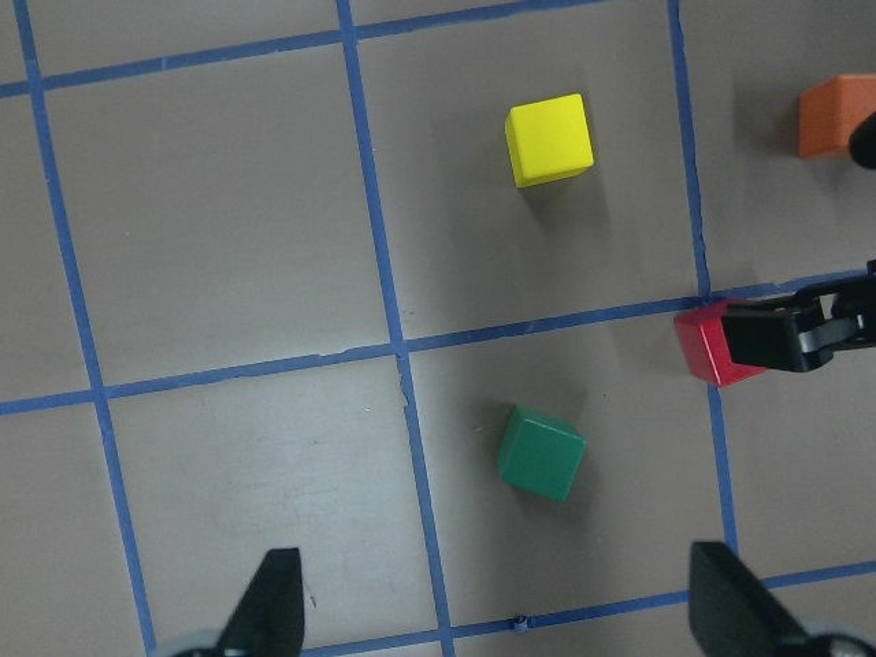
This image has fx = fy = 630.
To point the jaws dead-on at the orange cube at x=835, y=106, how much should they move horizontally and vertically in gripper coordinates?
Go 261 millimeters to the right and 183 millimeters up.

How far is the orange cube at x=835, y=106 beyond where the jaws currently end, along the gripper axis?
About 297 millimeters, forward only.

